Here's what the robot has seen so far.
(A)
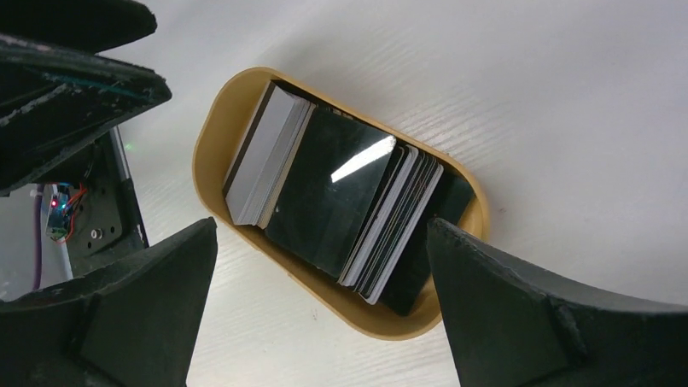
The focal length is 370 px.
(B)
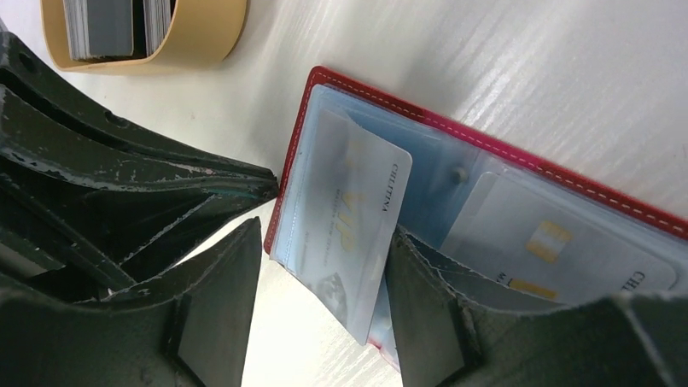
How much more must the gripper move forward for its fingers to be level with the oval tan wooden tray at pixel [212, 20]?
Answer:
3.6 inches.
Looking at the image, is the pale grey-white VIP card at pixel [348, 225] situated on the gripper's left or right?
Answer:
Right.
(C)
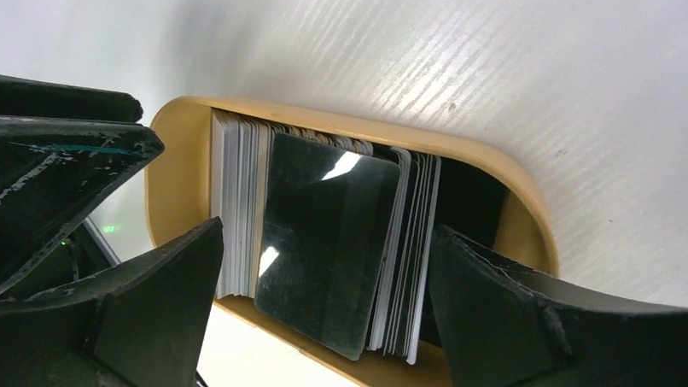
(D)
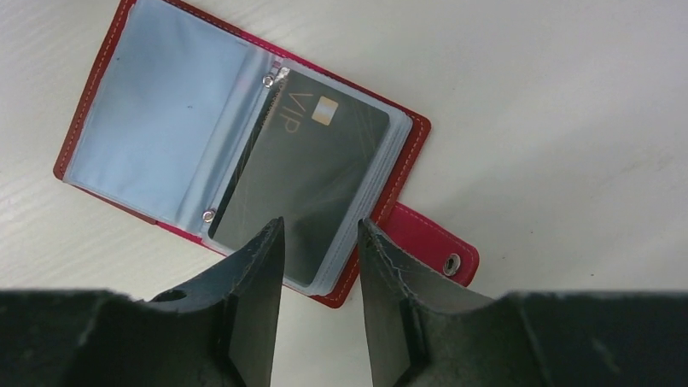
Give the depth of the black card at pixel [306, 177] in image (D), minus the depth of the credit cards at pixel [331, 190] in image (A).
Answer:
-1.5 inches.
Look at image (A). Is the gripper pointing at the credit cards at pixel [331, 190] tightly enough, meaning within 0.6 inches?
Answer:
No.
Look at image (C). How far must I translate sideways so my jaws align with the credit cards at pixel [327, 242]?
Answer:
0.1 inches to the right.
